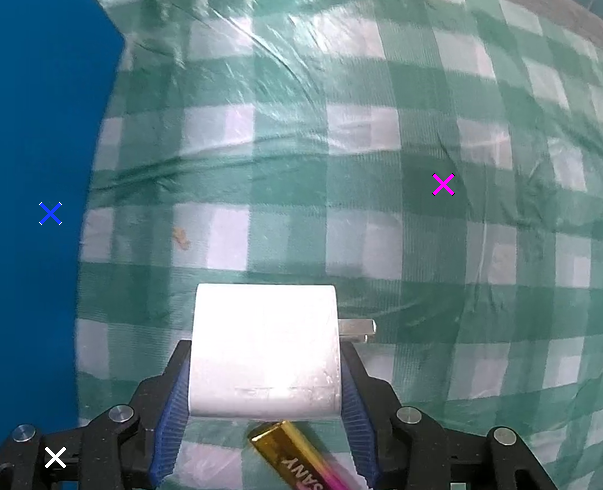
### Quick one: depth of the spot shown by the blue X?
11.6cm, roughly.

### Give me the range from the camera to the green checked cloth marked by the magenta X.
The green checked cloth marked by the magenta X sits about 15.2cm away.

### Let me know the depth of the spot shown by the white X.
Somewhere near 5.2cm.

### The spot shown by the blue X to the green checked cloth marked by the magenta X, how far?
Looks like 18.0cm.

